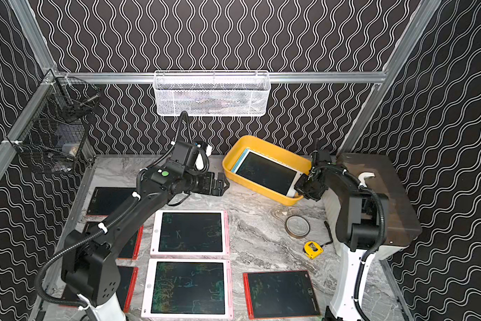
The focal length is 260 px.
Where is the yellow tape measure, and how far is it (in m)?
(312, 249), 0.918 m
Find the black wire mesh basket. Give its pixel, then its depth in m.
(54, 134), 0.918 m
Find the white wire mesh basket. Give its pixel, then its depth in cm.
(179, 93), 129.8 cm
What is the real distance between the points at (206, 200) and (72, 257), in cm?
66.2
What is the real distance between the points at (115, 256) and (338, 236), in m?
0.526
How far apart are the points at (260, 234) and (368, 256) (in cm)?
40.9
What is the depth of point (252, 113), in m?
0.932
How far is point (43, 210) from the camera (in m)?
0.916
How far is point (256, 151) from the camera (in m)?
1.229
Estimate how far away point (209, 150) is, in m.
0.761
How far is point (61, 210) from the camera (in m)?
1.028
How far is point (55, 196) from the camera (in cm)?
98.1
